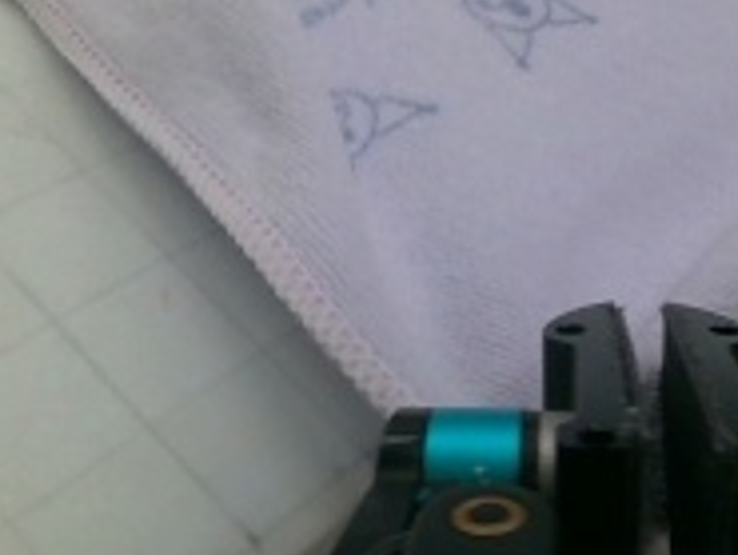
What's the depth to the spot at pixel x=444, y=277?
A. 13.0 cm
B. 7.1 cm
A
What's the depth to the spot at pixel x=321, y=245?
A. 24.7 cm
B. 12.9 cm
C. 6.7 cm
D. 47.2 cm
B
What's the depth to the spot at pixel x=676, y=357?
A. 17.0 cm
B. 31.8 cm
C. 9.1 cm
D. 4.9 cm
C
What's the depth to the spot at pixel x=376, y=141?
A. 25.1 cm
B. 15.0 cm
B
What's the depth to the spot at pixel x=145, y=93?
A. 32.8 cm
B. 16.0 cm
B
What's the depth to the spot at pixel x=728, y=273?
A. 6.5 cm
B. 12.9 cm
B
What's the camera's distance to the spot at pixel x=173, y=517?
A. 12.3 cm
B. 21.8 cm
A
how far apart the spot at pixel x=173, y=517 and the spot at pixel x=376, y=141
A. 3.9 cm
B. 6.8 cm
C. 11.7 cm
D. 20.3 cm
B
